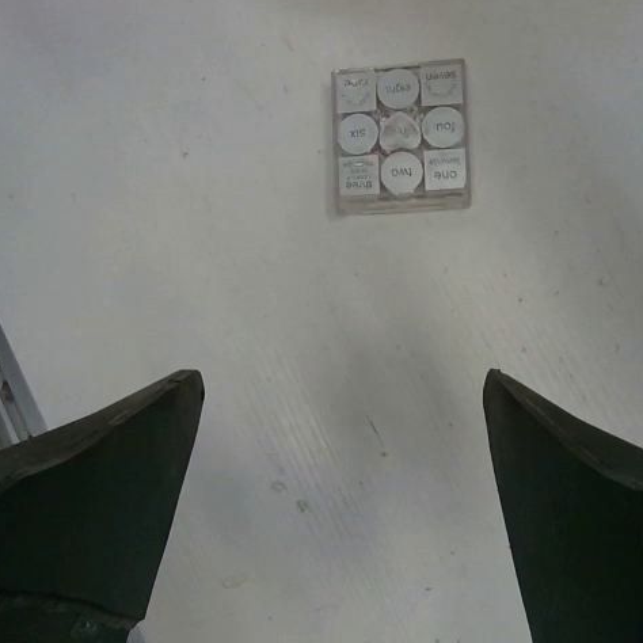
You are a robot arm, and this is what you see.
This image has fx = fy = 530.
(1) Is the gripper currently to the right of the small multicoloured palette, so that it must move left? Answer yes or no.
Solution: No.
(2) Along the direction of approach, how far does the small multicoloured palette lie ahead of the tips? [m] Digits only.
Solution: 0.159
